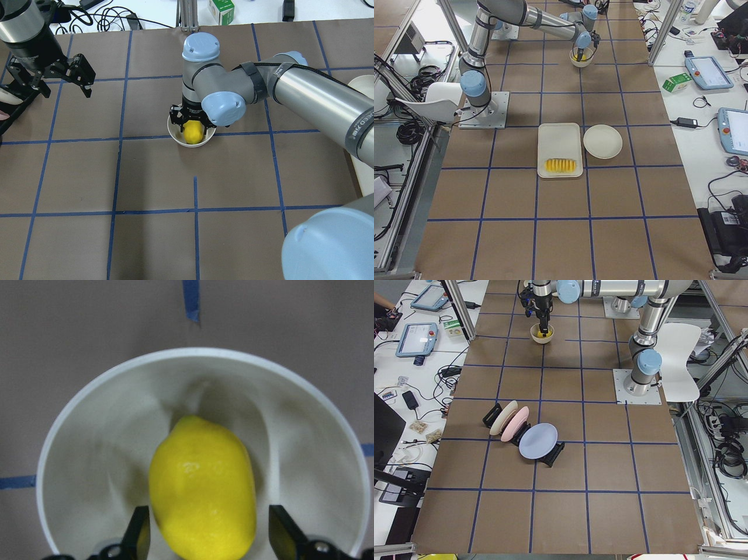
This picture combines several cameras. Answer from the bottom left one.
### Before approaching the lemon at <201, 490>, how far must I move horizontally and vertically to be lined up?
left: 0.5 cm; up: 2.5 cm

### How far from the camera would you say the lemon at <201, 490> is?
13.5 cm

